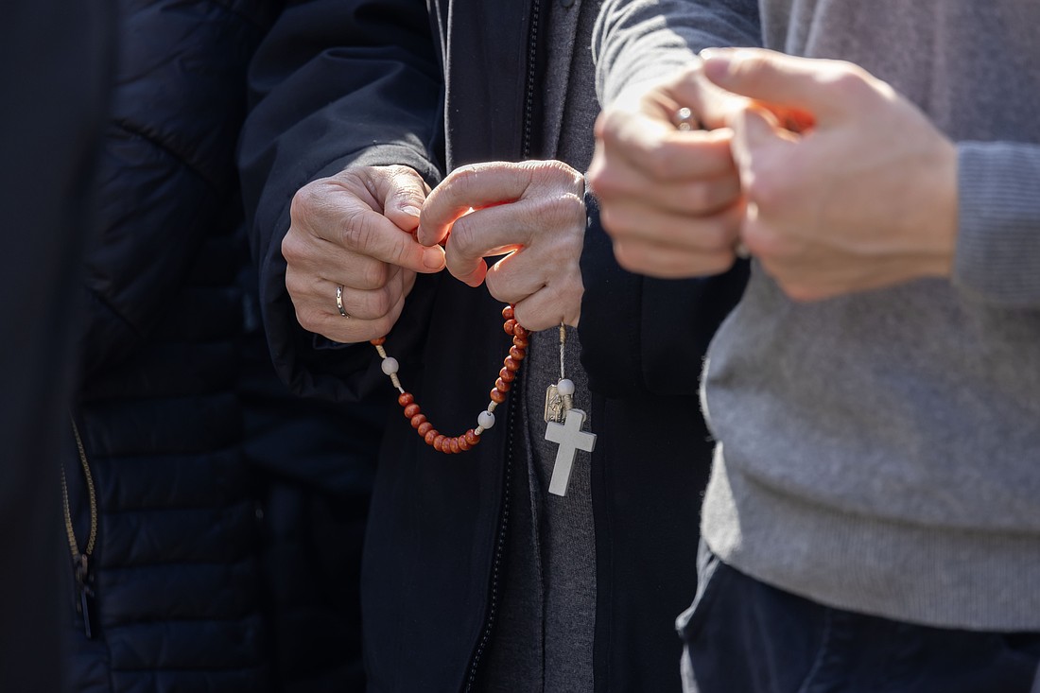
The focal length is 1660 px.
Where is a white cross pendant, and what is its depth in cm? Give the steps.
Location: (567, 447)
Edges: (557, 494), (576, 409)
Size in the image = sqrt((576 - 557)**2 + (494 - 409)**2) = 87 px
True size ~ 4.5 cm
Depth = focal length * true size / size in the image = 1660 * 4.5 / 87 = 85.9 cm
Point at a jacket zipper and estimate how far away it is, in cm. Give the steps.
Location: (91, 540)
Edges: (74, 420), (89, 638)
Size in the image = sqrt((89 - 74)**2 + (638 - 420)**2) = 219 px
True size ~ 13.9 cm
Depth = focal length * true size / size in the image = 1660 * 13.9 / 219 = 105.4 cm
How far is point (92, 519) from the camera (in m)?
1.04
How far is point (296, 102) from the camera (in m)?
0.99
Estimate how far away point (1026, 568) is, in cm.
59.6
